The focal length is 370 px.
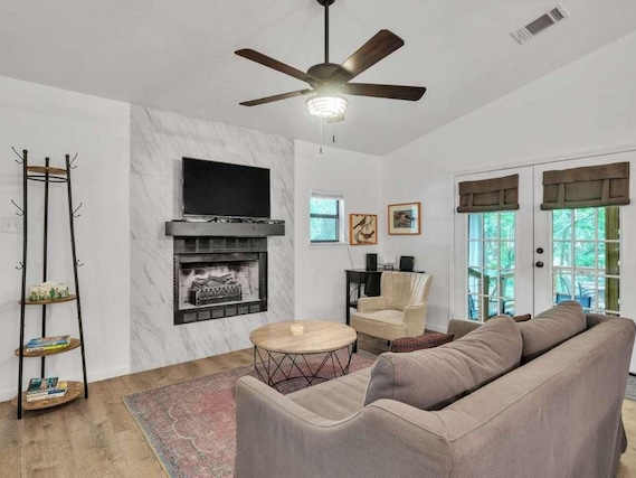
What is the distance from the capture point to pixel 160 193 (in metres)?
3.73

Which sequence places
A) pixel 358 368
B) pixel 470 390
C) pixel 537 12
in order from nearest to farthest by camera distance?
pixel 470 390 < pixel 537 12 < pixel 358 368

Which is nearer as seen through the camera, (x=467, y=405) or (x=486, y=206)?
(x=467, y=405)

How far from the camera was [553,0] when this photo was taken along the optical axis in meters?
2.72

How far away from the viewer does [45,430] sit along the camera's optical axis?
8.26 ft

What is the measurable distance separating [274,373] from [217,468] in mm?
1372

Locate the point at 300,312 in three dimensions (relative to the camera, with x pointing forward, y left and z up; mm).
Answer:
(4779, 229, -948)

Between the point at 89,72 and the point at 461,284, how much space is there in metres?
4.44

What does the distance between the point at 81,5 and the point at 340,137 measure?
3.05 meters

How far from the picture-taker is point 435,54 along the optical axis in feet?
10.7

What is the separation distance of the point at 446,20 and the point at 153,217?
3107mm

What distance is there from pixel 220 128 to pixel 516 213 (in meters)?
3.44

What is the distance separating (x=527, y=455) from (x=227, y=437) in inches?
73.7

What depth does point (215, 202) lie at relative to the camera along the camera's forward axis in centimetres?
397

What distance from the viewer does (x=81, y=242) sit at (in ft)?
10.7

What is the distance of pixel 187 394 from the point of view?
3.05 m

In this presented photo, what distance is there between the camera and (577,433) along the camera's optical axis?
1426 mm

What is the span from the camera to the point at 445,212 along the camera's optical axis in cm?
483

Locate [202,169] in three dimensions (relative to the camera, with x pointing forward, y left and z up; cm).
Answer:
(388, 120, 72)

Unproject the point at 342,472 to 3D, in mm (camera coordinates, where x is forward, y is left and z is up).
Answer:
(1095, -73, -688)

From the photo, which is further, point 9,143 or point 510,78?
point 510,78

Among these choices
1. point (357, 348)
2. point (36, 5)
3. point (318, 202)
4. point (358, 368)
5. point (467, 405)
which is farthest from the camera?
point (318, 202)

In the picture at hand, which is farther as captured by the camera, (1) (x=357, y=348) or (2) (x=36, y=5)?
(1) (x=357, y=348)
